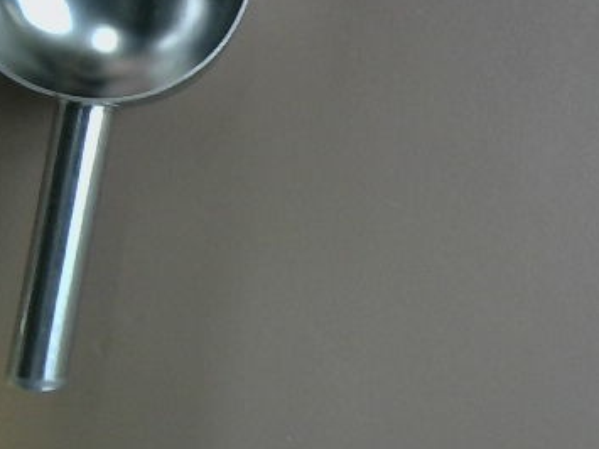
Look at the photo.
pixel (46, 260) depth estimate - 26.6 cm
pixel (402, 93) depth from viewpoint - 30.3 cm
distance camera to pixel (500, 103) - 30.0 cm
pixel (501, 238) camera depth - 31.0 cm
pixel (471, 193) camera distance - 30.8 cm
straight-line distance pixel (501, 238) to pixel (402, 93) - 7.1 cm
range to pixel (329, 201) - 31.2 cm
